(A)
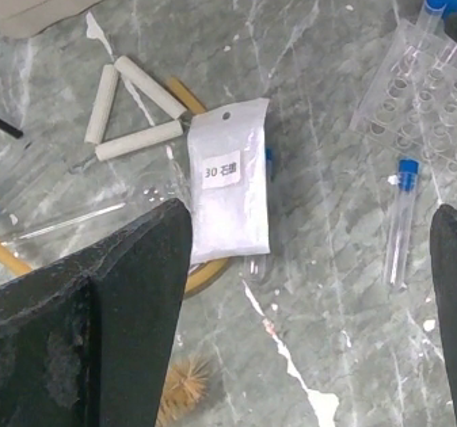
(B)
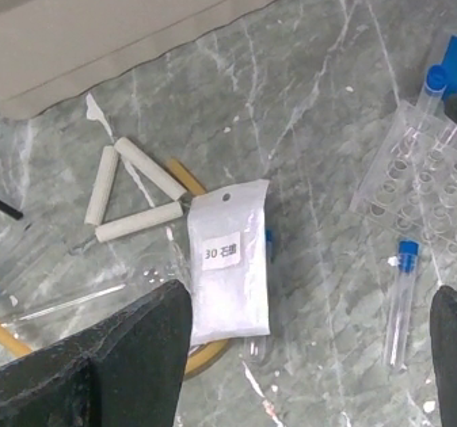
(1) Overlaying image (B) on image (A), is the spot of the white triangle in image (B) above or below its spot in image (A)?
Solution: Below.
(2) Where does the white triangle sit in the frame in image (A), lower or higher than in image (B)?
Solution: Higher.
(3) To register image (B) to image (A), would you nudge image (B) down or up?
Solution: Up.
